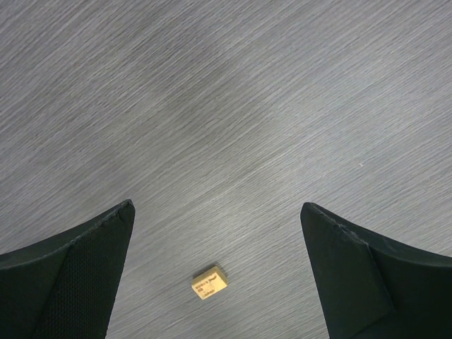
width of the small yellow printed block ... 0.024 m
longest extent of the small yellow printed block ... 0.035 m
